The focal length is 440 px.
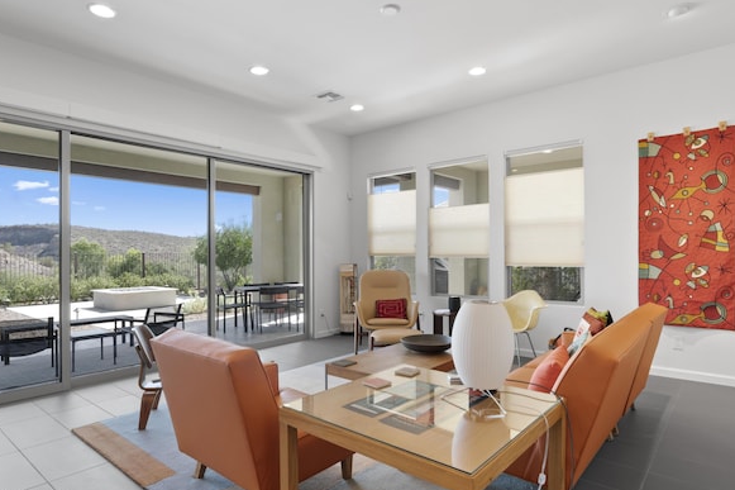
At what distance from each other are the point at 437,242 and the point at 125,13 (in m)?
4.25

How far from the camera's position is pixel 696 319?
4.15m

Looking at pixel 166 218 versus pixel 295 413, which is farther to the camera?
pixel 166 218

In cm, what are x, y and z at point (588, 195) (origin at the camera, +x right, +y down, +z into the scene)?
(236, -52, 475)

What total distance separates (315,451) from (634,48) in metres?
4.34

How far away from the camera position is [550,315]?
502 cm

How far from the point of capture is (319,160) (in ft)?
21.4

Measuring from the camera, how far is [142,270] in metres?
4.76

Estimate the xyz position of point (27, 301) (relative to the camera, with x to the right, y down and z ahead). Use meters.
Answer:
(-3.06, 0.51, 3.97)

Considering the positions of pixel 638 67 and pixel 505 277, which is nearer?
pixel 638 67

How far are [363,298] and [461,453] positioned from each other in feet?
13.0

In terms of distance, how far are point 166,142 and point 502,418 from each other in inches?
174

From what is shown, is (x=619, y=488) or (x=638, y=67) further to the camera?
(x=638, y=67)

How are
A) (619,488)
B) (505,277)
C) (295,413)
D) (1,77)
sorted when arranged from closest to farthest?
(295,413) → (619,488) → (1,77) → (505,277)

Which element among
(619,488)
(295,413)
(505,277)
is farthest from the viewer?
(505,277)

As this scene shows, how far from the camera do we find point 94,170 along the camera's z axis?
4423 mm

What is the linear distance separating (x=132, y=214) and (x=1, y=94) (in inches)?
59.1

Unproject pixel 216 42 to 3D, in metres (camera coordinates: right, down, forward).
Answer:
(-1.31, -1.76, 3.89)

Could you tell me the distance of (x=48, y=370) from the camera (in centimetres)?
406

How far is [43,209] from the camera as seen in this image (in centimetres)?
407

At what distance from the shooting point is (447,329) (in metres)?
5.64

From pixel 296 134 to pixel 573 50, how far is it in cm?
361

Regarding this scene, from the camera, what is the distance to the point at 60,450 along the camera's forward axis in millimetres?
2813
